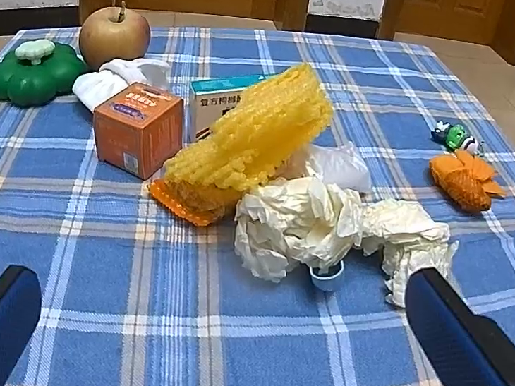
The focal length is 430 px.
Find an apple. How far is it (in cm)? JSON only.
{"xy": [111, 33], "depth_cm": 37.9}
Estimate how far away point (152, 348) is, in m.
0.20
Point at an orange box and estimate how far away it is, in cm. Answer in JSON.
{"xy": [139, 125], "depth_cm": 27.5}
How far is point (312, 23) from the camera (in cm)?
185.3
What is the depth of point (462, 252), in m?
0.26
